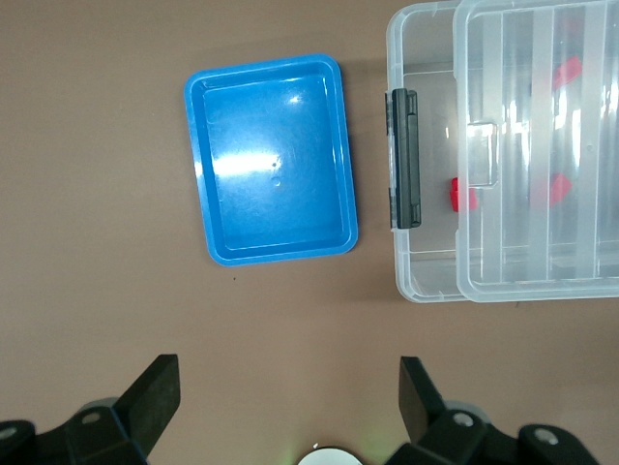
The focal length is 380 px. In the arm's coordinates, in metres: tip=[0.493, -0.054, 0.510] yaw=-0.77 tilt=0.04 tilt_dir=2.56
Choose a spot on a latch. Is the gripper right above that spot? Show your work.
Latch: pixel (403, 159)
Going straight down, the gripper lands at: (319, 244)
Offset right in the picture ~ 0.115 m
Offset up in the picture ~ 0.128 m
Picture right, in the arm's axes = (cos(yaw), sin(yaw)) = (cos(-0.77), sin(-0.77)) = (0.718, -0.696)
Picture up, in the arm's axes = (-sin(yaw), cos(yaw)) = (0.696, 0.718)
Move = offset right * picture right + offset up * picture up = 0.115 * (0.718, -0.696) + 0.128 * (0.696, 0.718) = (0.172, 0.012) m
Target = tip + move = (0.493, -0.054) + (0.172, 0.012) = (0.665, -0.042) m
Length of the move = sqrt(0.172**2 + 0.012**2) = 0.172 m
Lined up (within 0.02 m)? 0.172 >= 0.02, so no
